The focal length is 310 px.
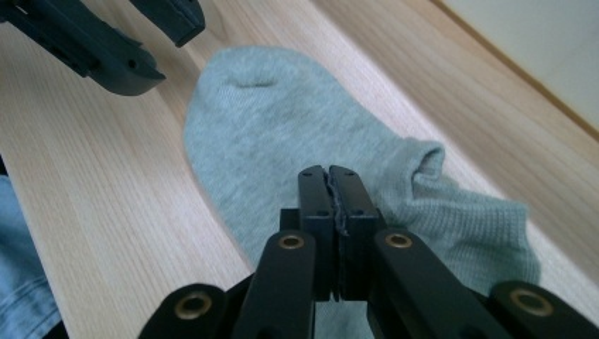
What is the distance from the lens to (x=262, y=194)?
0.113 meters

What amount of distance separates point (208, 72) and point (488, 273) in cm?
12.5

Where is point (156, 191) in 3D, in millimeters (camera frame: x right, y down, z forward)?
(-65, 10, 138)

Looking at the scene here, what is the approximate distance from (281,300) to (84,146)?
0.481 ft

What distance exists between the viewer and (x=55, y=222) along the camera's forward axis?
0.140 m

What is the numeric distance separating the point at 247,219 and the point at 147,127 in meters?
0.072

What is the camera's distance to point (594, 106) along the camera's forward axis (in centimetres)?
11.4

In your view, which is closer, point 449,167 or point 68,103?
point 449,167

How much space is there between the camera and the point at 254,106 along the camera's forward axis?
0.405ft

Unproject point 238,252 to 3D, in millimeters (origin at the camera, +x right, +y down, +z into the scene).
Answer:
(-25, 34, 126)

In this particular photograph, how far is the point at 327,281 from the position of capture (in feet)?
0.230

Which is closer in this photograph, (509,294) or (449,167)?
(509,294)

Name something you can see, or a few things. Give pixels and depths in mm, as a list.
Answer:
- sock (283, 120): 125 mm

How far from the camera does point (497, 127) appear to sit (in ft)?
0.421

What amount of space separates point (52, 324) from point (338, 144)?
17.3 centimetres

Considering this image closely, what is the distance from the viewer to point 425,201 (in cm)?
9.2

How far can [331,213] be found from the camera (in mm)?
70

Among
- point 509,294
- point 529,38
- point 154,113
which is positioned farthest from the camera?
point 154,113
